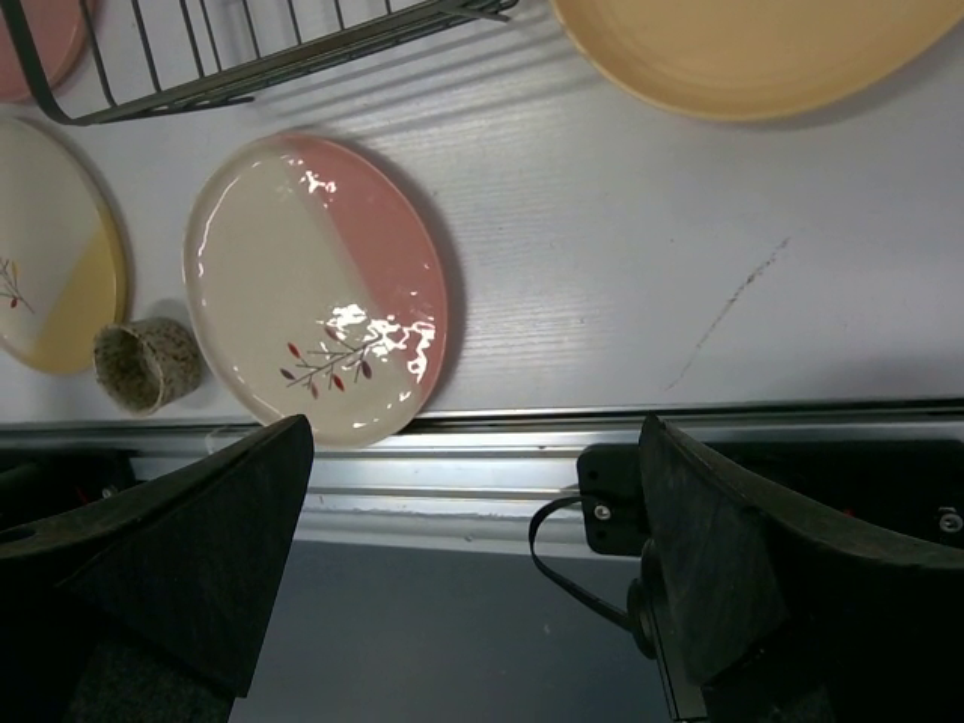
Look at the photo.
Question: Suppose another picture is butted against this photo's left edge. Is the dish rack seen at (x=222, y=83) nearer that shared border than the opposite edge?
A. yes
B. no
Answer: A. yes

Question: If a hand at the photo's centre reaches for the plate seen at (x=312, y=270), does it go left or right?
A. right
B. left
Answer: B. left

